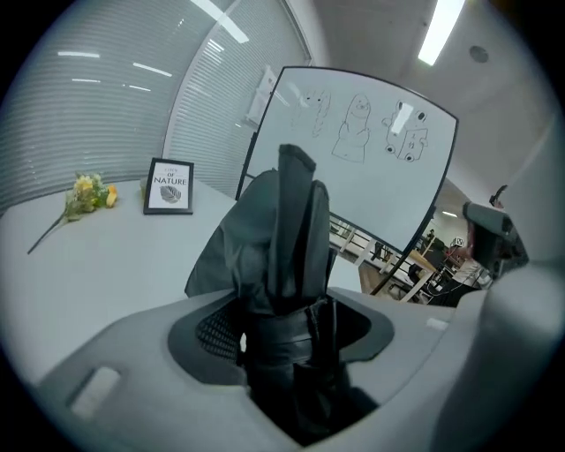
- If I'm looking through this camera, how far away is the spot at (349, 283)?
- around 36.0 centimeters
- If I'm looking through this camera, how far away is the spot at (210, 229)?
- around 37.3 centimeters
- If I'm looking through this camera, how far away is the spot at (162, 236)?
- around 26.9 centimeters
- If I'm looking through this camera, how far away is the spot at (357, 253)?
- around 236.4 centimeters
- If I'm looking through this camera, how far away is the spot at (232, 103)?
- around 71.2 centimeters
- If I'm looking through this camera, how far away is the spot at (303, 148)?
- around 76.7 centimeters
